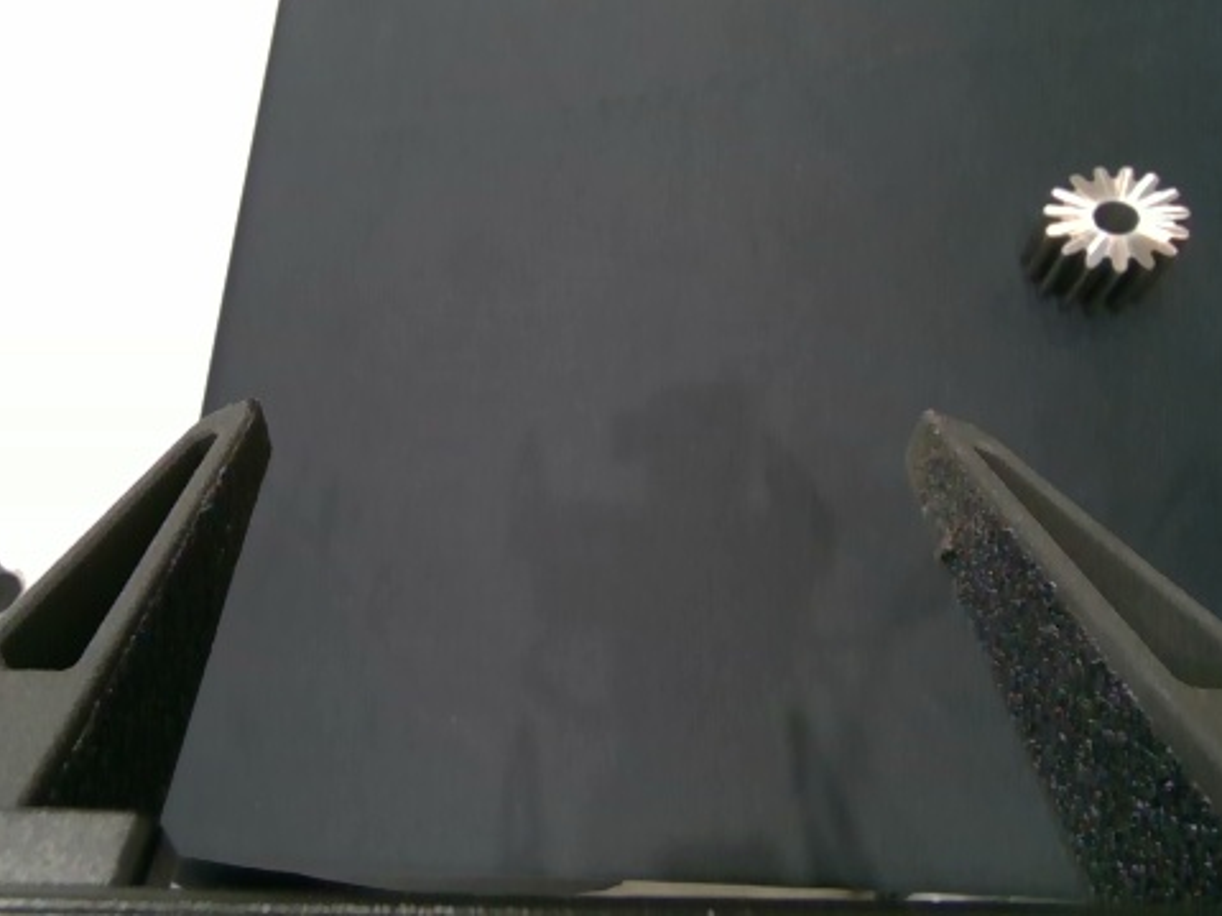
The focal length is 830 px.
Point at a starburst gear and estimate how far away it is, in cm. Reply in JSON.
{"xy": [1108, 238], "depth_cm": 32.4}
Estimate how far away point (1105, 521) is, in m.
0.316
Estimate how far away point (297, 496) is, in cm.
40.0
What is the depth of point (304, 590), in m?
0.381
